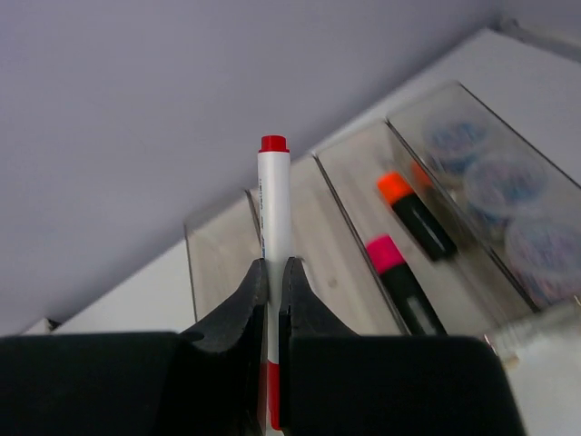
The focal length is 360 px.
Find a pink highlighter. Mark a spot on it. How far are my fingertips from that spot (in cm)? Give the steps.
Where the fingertips would meet: pixel (279, 267), depth ~ 14.9 cm
Pink highlighter: pixel (416, 311), depth ~ 28.8 cm
Ahead = object depth - fingertip depth = 28.8 - 14.9 = 13.9 cm
Right of the fingertips ~ 10.5 cm
Down from the fingertips ~ 5.3 cm
Total distance = sqrt(ahead**2 + right**2 + down**2) = sqrt(13.9**2 + 10.5**2 + 5.3**2) = 18.2 cm
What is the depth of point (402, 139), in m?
0.338
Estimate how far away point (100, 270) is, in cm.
46.7
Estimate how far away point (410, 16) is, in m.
0.418
